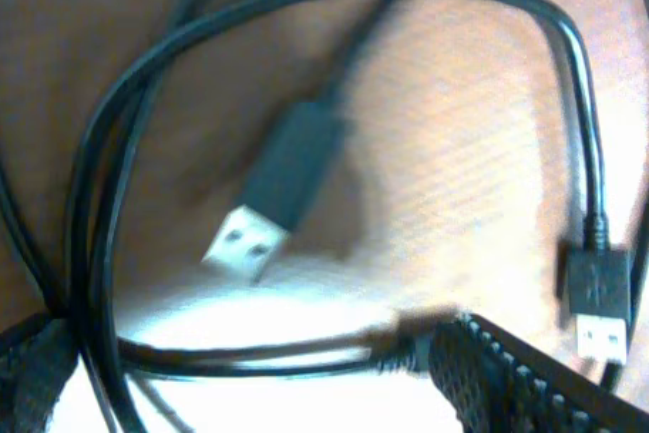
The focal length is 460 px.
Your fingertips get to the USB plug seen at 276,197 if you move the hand 5 millimetres right, 23 millimetres up and 19 millimetres forward.
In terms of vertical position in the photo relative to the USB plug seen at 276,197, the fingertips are further down.
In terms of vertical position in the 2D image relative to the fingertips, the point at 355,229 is further up.
